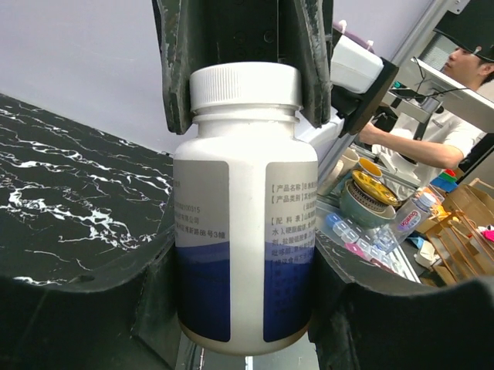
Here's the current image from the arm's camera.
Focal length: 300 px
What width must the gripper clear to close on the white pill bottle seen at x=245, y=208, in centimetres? 4.6 centimetres
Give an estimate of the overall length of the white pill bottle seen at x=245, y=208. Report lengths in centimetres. 9.0 centimetres
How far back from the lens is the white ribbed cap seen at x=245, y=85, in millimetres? 86 millimetres
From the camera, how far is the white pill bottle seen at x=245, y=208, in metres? 0.086 metres
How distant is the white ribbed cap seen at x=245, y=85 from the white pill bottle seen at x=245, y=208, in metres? 0.035 metres
